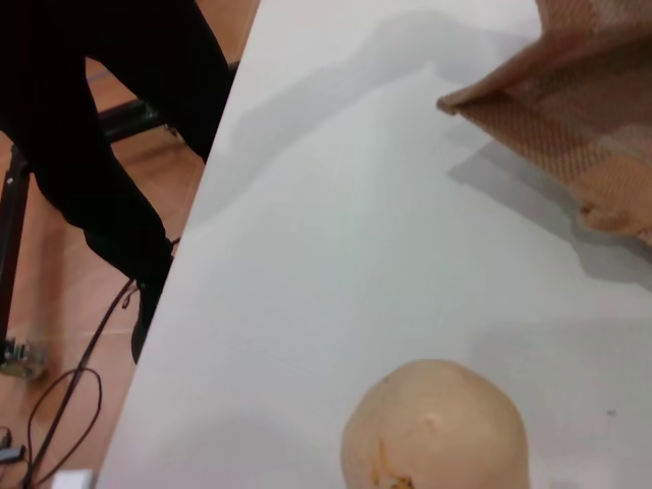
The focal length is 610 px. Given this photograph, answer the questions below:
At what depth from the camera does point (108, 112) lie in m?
1.68

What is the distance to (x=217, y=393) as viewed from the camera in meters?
0.27

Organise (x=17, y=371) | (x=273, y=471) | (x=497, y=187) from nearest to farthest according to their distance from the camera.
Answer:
(x=273, y=471)
(x=497, y=187)
(x=17, y=371)

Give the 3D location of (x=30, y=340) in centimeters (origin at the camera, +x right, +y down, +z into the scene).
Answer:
(-65.9, 20.8, 135.9)

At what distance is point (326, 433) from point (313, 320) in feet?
0.19

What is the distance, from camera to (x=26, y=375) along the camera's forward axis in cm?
125.9

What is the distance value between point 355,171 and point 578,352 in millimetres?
156

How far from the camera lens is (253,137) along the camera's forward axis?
388 mm

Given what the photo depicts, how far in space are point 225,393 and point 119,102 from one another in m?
1.68

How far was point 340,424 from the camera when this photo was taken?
24.1 centimetres

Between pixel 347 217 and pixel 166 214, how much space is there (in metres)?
1.27

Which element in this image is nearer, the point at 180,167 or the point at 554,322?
the point at 554,322

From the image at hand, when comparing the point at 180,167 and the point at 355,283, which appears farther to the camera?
the point at 180,167

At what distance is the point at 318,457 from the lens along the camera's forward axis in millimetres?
234

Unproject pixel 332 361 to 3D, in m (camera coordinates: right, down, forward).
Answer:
(0.000, 0.049, 0.262)

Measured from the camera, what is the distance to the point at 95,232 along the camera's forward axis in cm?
118.6

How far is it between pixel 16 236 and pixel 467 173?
4.624 ft

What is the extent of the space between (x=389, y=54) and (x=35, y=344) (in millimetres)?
1186

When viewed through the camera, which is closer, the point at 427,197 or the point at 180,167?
the point at 427,197

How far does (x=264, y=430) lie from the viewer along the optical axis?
249 millimetres

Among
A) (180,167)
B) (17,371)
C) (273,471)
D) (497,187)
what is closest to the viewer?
(273,471)

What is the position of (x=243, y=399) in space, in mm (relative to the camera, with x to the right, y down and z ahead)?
(-37, 65, 261)

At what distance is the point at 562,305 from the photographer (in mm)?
252
